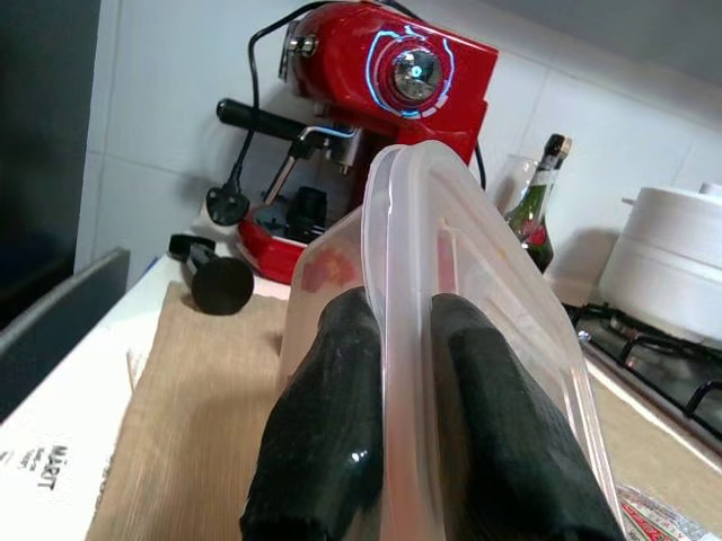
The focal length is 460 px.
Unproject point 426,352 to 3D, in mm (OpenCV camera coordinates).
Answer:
(11, 15, 85)

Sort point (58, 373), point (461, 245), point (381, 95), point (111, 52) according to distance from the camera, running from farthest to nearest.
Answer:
point (111, 52) → point (381, 95) → point (58, 373) → point (461, 245)

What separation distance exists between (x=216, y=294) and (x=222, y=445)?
16.0cm

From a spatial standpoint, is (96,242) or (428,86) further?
(96,242)

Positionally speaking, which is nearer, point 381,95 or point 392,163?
point 392,163

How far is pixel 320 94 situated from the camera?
44.9cm

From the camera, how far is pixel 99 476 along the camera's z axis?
0.180 meters

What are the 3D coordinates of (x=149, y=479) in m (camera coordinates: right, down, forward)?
(-0.088, 0.085, 0.186)

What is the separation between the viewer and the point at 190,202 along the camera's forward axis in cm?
62.0

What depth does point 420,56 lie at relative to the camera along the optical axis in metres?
0.436

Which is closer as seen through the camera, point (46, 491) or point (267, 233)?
point (46, 491)

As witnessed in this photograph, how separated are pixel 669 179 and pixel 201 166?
763mm

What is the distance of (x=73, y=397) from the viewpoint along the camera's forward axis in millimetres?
218

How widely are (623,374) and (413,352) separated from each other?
0.505 m

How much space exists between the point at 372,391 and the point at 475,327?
23 mm

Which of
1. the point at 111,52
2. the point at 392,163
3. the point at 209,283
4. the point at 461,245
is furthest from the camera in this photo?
the point at 111,52

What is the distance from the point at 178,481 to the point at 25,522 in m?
0.051

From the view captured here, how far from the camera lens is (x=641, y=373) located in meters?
0.505

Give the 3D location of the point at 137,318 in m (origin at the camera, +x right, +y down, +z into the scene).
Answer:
(-0.155, 0.033, 0.312)

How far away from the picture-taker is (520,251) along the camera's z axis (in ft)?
0.598

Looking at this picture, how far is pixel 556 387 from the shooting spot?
19.7 centimetres

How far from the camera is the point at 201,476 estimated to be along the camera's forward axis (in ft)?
0.642

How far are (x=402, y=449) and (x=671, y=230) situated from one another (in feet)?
2.081
